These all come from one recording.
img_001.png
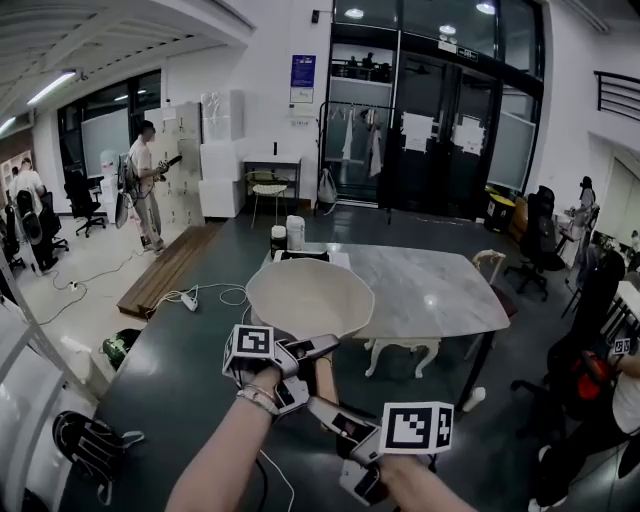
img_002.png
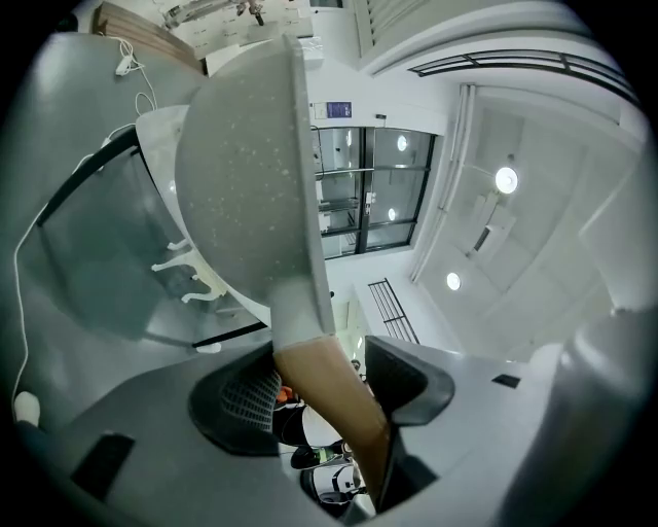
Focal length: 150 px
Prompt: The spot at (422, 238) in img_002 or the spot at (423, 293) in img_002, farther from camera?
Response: spot at (423, 293) in img_002

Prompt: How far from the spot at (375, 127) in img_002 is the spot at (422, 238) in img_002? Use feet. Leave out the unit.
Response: 10.3

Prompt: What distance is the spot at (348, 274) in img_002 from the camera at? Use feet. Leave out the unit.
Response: 15.0

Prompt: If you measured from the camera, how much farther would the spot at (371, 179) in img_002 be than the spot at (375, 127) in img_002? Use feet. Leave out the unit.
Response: 2.4

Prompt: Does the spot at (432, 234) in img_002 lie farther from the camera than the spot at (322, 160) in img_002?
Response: yes

